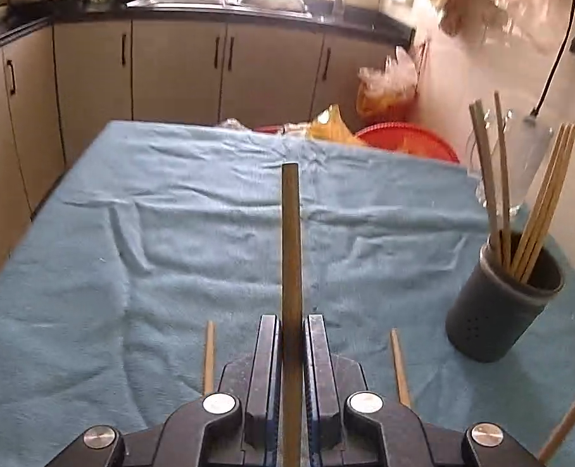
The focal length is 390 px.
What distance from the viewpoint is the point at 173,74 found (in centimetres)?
138.3

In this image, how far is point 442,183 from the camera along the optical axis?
22.82 inches

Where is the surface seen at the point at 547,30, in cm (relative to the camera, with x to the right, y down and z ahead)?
(51.0, -39.8, 56.2)

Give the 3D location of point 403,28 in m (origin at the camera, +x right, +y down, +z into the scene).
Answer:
(0.474, -0.839, 1.386)

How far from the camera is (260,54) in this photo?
4.462 feet

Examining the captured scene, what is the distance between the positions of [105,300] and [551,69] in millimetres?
869

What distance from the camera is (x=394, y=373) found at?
30.2 centimetres

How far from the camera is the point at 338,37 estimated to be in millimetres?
1327

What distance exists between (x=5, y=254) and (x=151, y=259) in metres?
1.18

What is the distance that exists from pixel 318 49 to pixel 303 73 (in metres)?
0.11

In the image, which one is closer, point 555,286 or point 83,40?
point 555,286

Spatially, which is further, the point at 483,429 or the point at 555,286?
the point at 555,286

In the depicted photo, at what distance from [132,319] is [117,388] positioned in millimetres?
66

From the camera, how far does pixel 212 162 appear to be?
0.51 meters

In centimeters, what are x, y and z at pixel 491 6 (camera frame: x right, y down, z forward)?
(52.2, -58.4, 77.6)

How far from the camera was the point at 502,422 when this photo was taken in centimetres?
26.9

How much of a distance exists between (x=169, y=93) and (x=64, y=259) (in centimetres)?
126.9

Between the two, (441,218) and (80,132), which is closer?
(441,218)

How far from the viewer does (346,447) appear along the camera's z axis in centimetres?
7.1

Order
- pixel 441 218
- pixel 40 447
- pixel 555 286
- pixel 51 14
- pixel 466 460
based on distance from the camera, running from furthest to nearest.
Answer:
pixel 51 14
pixel 441 218
pixel 555 286
pixel 40 447
pixel 466 460

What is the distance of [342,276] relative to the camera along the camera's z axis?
38.3 cm

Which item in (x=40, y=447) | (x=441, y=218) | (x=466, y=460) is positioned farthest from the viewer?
(x=441, y=218)

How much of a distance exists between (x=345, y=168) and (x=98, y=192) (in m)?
0.34
